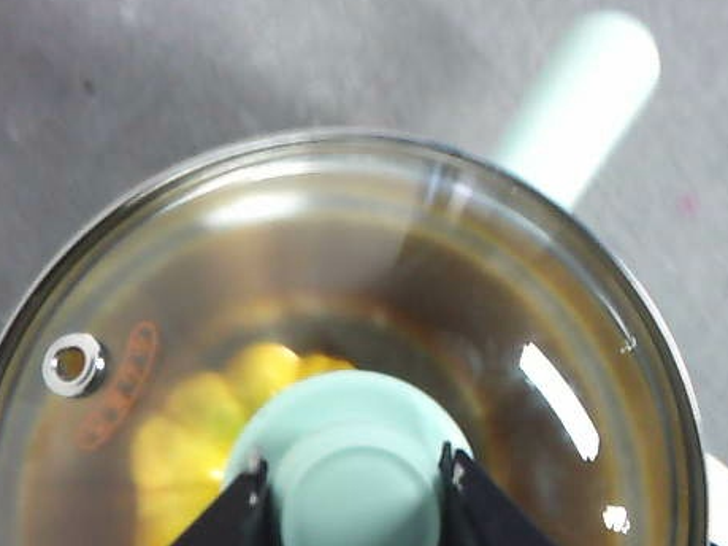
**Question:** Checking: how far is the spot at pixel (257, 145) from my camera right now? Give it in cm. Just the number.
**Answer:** 16.6

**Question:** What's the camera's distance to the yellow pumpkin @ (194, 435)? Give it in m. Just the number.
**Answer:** 0.154

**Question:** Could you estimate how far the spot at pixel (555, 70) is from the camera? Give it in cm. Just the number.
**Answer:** 21.2

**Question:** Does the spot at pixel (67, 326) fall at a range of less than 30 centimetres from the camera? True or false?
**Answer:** true

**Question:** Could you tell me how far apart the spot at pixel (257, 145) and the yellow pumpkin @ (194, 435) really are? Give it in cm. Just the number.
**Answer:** 6.7

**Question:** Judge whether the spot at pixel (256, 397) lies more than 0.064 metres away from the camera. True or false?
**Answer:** true

